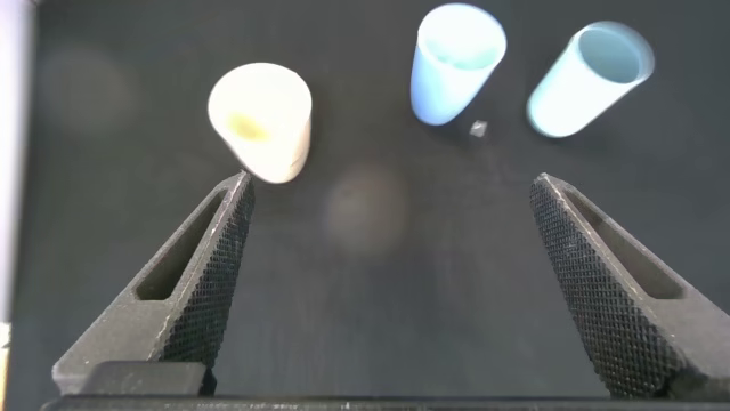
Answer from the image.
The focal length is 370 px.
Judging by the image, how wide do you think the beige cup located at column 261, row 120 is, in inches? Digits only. 3.0
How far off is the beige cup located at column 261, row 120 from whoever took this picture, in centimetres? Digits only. 34.9
